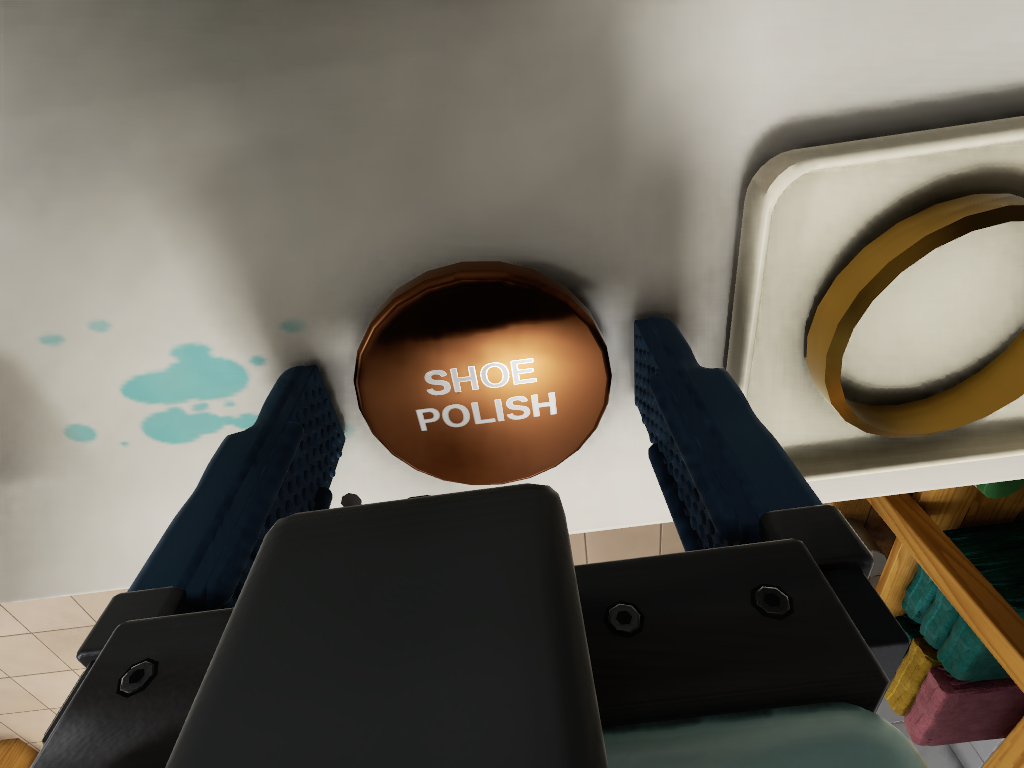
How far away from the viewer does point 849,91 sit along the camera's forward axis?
121 mm

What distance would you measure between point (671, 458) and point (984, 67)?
11.2 cm

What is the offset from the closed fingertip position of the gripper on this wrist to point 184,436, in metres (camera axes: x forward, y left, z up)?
(0.008, 0.092, -0.017)

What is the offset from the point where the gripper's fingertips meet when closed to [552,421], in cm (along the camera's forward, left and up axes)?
(0.2, -2.1, -1.2)

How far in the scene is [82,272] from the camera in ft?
0.450

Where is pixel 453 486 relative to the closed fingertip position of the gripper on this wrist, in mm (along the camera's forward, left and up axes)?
(26, 11, -36)

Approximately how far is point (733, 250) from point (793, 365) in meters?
0.042

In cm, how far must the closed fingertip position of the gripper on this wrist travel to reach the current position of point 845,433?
11.9

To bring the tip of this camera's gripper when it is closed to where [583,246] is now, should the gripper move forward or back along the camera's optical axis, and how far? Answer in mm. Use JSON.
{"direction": "back", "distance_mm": 19}

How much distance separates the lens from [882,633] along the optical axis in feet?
0.229

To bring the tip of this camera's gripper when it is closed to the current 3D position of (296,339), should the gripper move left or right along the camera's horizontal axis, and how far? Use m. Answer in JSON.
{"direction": "left", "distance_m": 0.051}

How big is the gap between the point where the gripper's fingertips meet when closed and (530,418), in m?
0.018

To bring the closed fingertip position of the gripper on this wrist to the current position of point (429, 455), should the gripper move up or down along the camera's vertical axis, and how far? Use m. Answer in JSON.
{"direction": "down", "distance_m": 0.023}

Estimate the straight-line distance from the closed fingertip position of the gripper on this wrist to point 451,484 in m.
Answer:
0.044

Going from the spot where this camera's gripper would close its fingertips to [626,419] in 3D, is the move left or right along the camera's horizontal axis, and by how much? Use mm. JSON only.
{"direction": "right", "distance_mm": 45}

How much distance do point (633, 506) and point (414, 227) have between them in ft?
0.401

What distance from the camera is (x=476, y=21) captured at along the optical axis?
111mm

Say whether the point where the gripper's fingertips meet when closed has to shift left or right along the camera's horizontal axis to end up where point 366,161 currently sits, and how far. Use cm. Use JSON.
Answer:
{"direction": "left", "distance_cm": 2.5}

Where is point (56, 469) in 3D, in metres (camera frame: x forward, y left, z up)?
(0.172, 0.146, -0.027)

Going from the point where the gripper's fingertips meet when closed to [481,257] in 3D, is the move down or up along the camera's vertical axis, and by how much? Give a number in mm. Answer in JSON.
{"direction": "up", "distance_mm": 32}
